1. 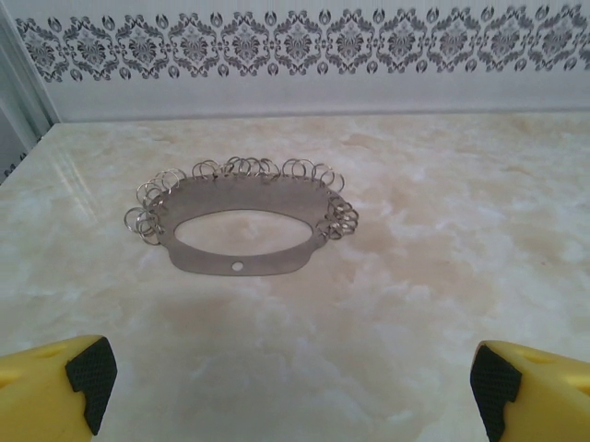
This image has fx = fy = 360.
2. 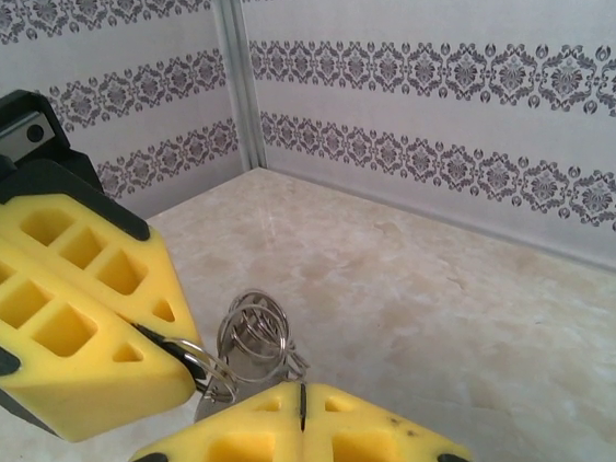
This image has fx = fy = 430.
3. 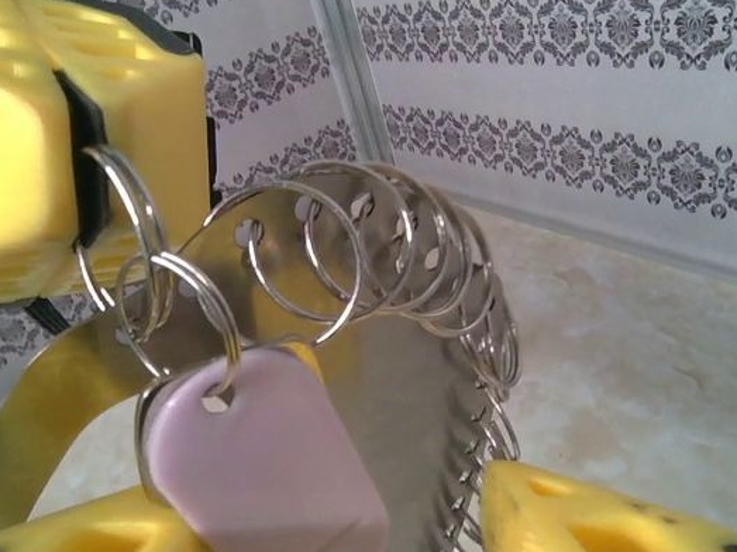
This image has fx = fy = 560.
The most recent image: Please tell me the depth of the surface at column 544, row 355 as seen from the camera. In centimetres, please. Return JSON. {"result_cm": 47.3}
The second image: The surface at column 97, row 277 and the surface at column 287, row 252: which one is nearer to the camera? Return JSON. {"result": "surface at column 97, row 277"}
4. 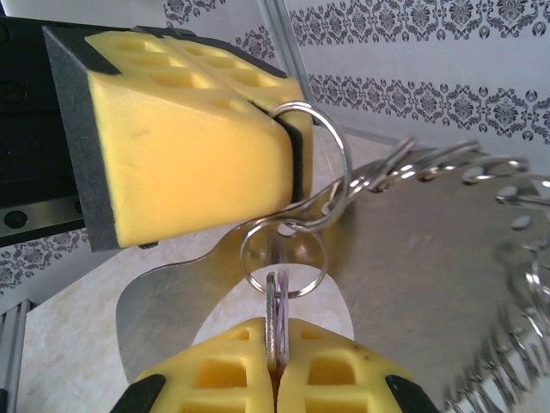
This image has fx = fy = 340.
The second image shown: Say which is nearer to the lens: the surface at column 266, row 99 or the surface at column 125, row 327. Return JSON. {"result": "surface at column 125, row 327"}
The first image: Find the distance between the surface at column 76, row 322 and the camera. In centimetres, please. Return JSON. {"result_cm": 24.4}
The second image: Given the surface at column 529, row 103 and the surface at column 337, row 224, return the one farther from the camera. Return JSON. {"result": "surface at column 337, row 224"}
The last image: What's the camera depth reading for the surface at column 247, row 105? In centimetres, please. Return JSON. {"result_cm": 6.4}
